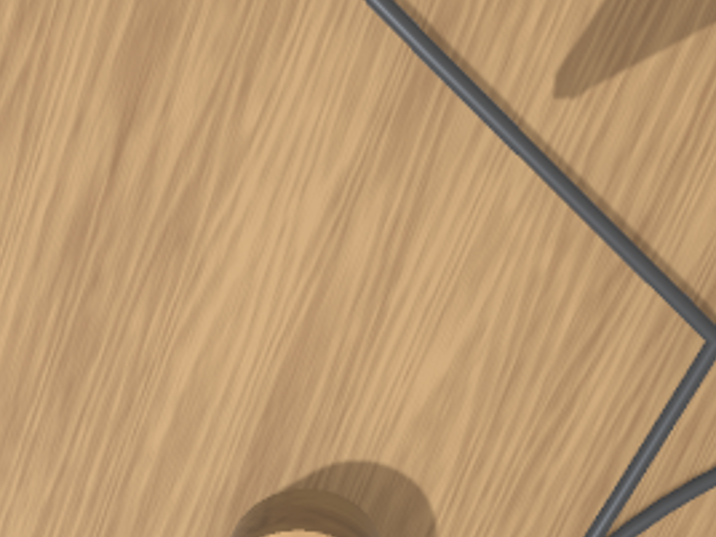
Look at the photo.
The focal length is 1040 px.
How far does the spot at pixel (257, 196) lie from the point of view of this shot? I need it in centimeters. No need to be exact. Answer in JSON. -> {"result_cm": 26}
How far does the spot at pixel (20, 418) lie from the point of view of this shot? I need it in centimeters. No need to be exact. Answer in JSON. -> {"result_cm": 28}
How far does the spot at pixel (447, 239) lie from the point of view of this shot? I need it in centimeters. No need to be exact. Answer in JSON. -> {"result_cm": 26}
